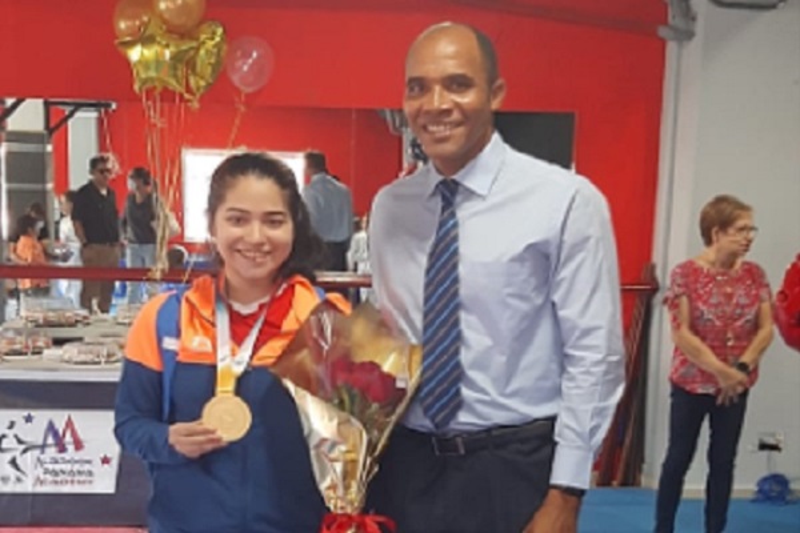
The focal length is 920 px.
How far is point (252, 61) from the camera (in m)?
4.699
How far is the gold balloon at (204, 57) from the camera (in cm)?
429.3
